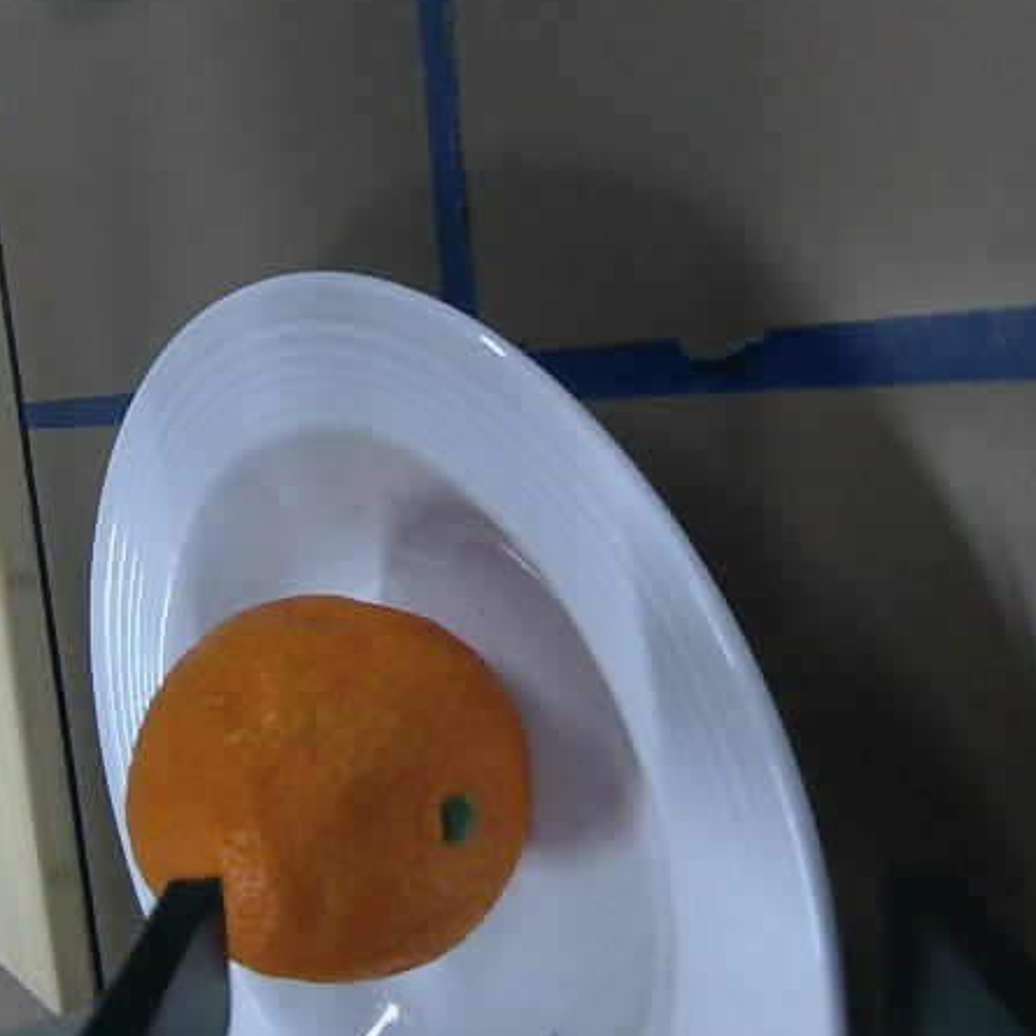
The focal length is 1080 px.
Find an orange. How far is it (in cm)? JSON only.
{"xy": [329, 762], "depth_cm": 17.9}
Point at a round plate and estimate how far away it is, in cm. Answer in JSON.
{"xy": [338, 436], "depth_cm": 21.5}
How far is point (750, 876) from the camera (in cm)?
15.5
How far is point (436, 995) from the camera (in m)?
0.252
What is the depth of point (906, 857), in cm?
16.9
